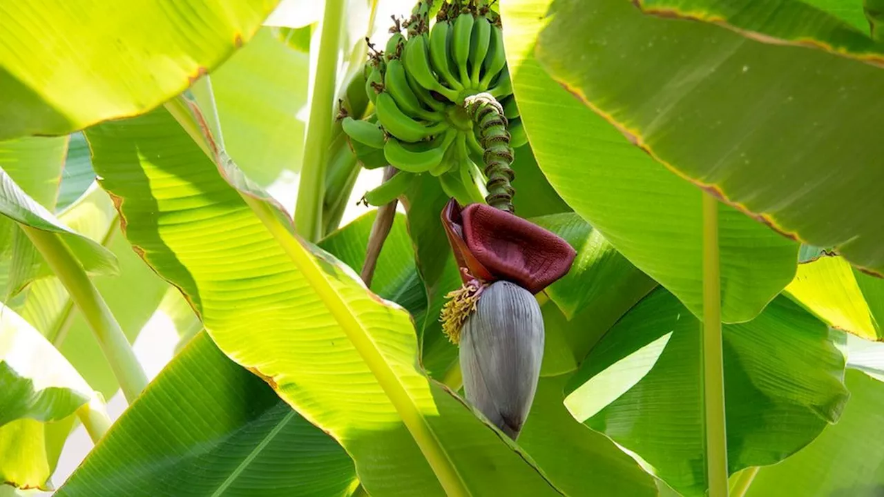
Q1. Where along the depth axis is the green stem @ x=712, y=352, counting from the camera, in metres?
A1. 1.517 metres or so.

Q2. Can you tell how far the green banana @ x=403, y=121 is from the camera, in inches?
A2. Looks like 63.0 inches.

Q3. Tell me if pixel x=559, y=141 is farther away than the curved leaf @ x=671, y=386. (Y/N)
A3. N.

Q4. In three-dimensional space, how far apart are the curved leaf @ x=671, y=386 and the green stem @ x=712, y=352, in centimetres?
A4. Close to 15.7 centimetres.

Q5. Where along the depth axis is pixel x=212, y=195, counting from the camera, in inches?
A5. It's about 57.0 inches away.

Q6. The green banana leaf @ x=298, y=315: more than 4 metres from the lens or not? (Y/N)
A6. N.

